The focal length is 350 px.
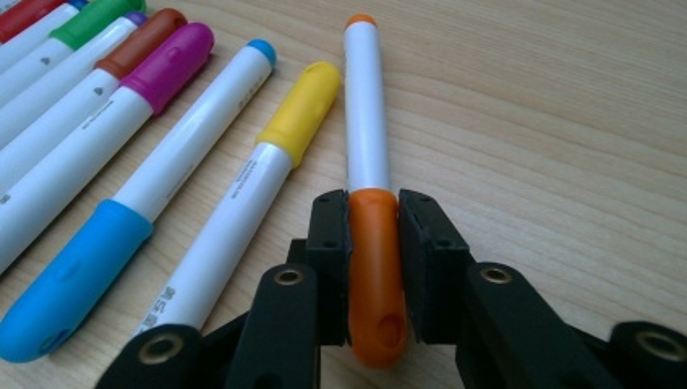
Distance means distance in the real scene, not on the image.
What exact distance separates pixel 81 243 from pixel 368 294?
0.287 feet

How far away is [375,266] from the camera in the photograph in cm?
8.4

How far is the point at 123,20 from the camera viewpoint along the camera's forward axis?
15.9cm

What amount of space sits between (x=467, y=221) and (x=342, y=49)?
100 mm

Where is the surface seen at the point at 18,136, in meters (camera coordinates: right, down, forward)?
(-0.117, -0.021, 0.127)

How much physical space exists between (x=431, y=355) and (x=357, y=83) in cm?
9.4

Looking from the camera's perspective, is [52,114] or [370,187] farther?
[52,114]

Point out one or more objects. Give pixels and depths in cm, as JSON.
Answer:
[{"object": "yellow-capped marker", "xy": [260, 187], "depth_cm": 11.9}]

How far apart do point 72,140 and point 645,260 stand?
7.84 inches

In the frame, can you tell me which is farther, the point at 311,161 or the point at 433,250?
the point at 311,161

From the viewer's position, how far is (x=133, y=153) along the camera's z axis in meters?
0.140

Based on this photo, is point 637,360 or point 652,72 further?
point 652,72

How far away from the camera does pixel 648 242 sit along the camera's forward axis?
0.116m

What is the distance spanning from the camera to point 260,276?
0.114 metres

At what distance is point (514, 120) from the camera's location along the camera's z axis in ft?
0.470

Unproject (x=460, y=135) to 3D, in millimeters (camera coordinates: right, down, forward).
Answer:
(47, -24, 140)

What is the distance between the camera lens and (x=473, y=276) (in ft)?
0.215

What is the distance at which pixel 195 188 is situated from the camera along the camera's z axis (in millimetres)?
131
